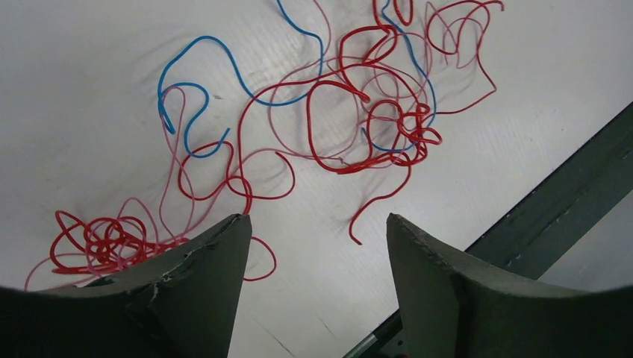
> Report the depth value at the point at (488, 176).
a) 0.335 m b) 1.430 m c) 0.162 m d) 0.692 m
a)
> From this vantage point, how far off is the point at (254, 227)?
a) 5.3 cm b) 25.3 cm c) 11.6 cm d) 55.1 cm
b)
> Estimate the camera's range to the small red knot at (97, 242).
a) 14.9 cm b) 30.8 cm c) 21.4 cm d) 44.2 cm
c)
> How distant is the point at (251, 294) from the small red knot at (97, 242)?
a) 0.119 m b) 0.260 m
a)
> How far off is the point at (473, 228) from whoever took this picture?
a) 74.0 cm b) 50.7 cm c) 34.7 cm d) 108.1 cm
c)
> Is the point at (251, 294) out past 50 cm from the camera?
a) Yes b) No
b)
